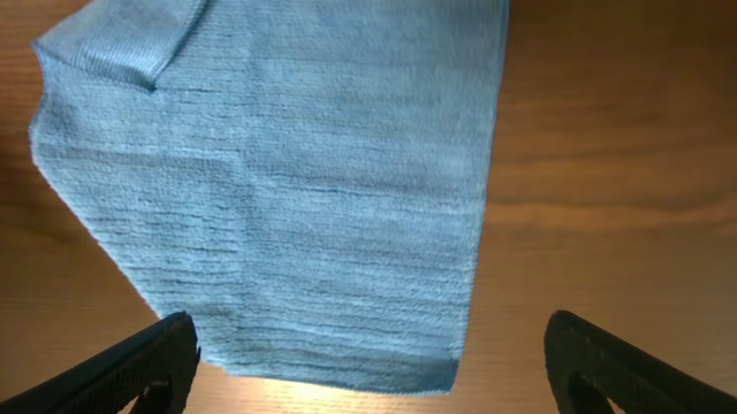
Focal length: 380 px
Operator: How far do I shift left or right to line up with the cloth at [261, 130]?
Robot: 68 millimetres to the left
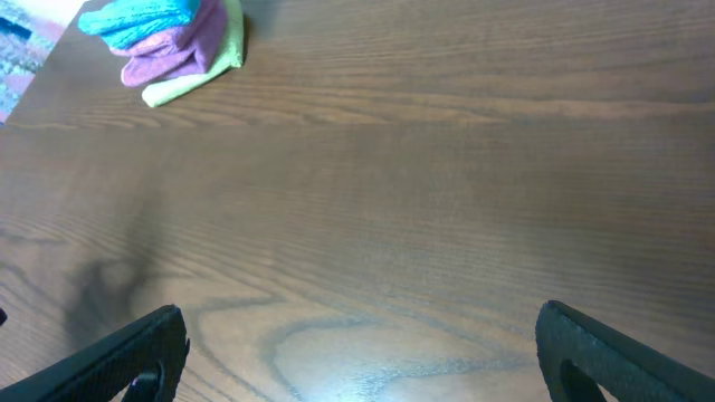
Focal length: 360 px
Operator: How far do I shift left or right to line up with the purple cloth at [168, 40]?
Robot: 217 millimetres to the left
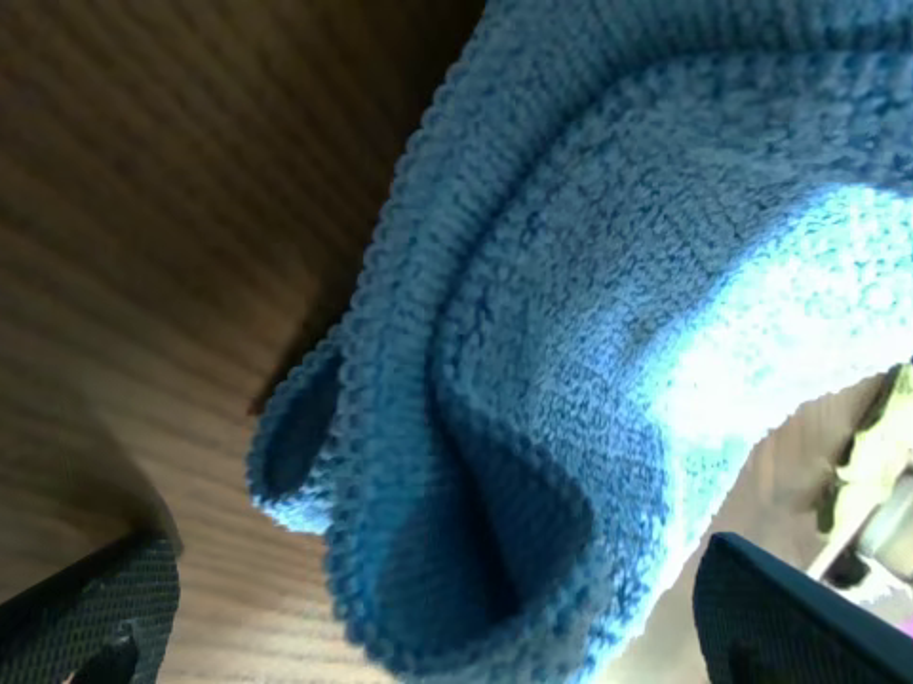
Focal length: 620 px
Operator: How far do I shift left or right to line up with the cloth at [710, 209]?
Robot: 41 millimetres to the right
